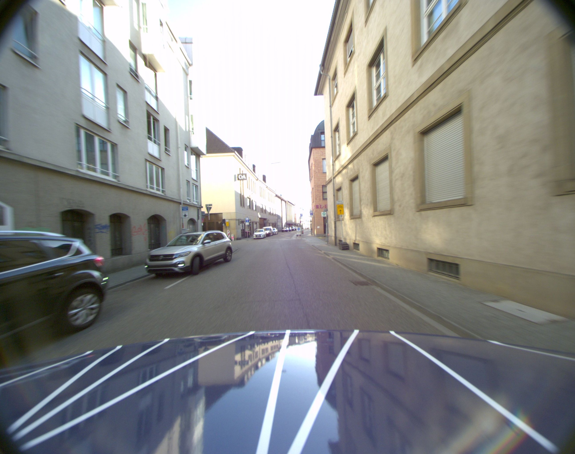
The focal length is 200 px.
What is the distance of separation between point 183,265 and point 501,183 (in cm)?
822

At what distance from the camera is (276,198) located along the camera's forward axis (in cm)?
6264

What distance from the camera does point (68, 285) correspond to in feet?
10.6

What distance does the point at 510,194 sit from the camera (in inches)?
138

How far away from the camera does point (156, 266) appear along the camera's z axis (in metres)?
6.64

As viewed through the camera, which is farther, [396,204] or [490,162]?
[396,204]

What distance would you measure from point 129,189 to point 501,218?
12.0m

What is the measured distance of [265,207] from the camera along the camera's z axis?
49388mm

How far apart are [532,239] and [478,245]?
88 centimetres

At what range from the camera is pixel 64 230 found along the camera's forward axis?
654 centimetres

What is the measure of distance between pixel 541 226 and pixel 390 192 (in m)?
4.55

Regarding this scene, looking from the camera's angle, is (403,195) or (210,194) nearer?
(403,195)

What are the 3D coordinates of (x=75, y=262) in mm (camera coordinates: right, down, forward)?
(-3737, 582, 3541)

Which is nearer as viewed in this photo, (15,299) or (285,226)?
(15,299)

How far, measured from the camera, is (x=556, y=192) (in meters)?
2.94

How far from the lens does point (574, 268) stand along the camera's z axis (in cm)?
280

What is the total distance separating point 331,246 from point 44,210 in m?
14.0

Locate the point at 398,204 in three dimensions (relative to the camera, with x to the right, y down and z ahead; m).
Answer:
(3.65, -0.82, 6.74)

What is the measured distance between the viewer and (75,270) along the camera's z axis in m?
3.40

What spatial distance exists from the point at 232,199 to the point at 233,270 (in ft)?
71.1

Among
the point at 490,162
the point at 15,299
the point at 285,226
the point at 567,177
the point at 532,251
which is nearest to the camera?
the point at 15,299

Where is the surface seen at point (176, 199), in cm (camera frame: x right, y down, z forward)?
(-711, -187, 1277)

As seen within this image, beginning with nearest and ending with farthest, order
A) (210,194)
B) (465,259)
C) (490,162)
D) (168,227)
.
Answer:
(490,162), (465,259), (168,227), (210,194)
